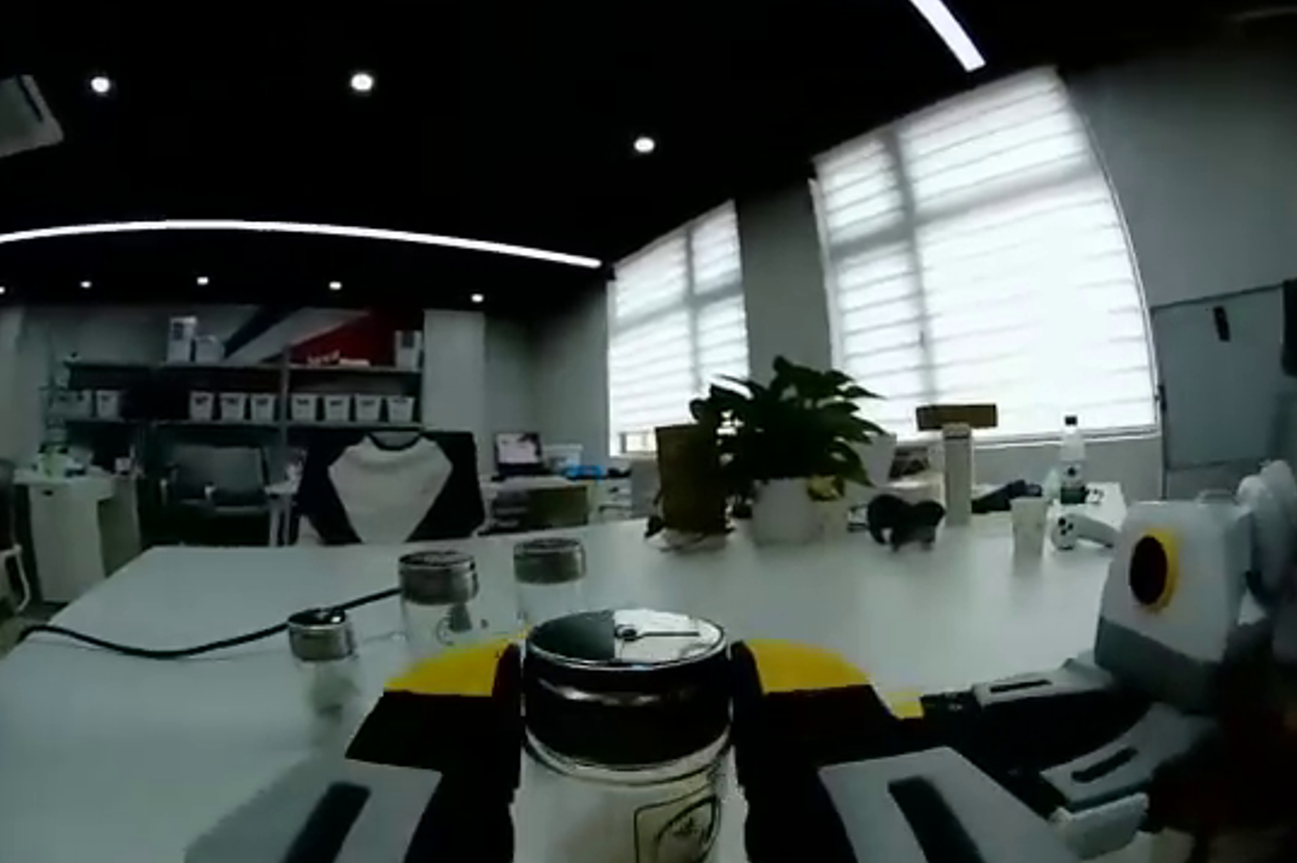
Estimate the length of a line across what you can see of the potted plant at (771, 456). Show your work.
True size ≈ 28.9 cm
Edges: (724, 478), (859, 417)
Size in pixels = √((859 - 724)² + (478 - 417)²) = 148 px
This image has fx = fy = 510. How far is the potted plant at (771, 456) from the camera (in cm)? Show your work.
Distance from the camera = focal length · true size / size in pixels = 510 · 28.9 / 148 = 99.6 cm
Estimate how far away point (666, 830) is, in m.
0.079
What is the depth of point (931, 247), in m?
2.129
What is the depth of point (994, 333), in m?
1.879
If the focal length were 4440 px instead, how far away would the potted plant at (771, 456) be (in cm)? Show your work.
Distance from the camera = focal length · true size / size in pixels = 4440 · 28.9 / 148 = 867.0 cm
